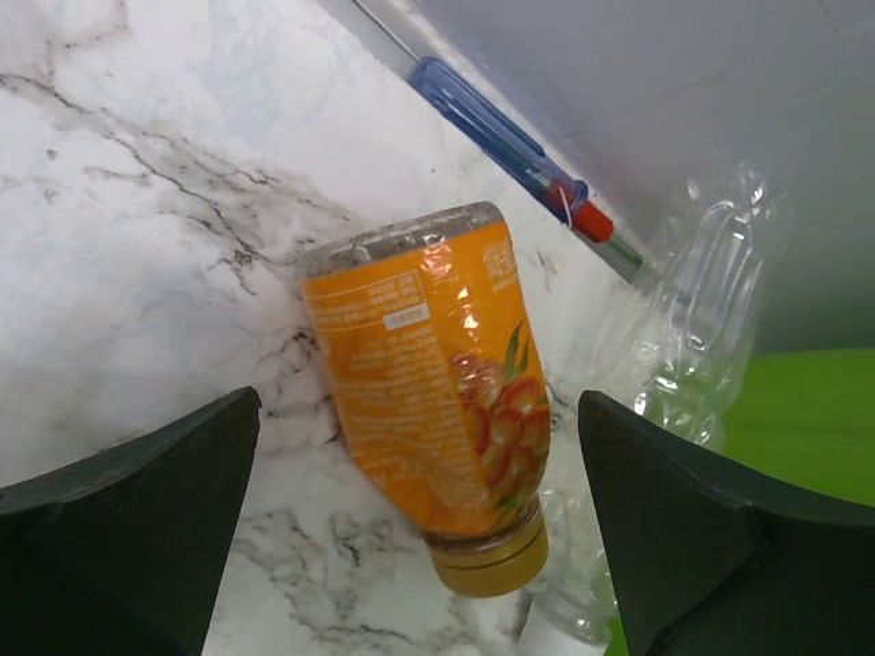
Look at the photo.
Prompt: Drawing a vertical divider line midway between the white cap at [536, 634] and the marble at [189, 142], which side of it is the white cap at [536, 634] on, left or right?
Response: Right

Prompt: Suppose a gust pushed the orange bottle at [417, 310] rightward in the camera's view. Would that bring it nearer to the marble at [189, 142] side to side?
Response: No

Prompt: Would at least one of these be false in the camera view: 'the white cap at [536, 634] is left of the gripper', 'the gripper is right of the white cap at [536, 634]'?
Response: Yes

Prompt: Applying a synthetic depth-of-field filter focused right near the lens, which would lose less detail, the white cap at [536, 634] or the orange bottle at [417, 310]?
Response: The orange bottle

